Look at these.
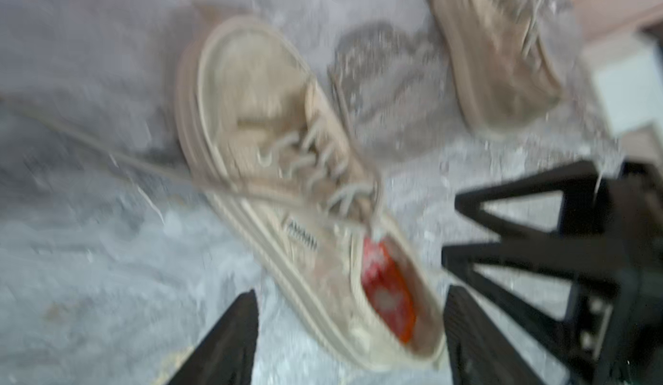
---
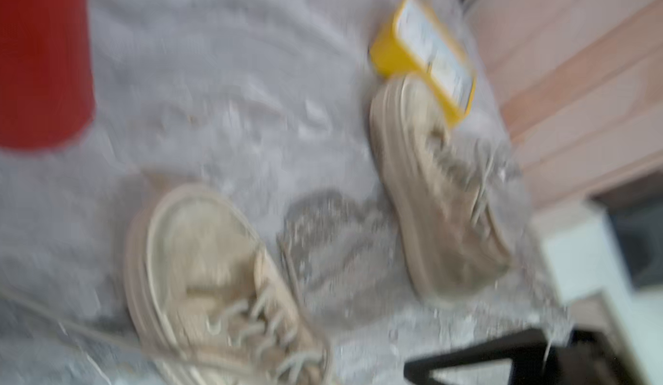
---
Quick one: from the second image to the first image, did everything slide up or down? up
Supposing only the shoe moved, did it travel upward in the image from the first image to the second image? no
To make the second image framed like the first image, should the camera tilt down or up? down
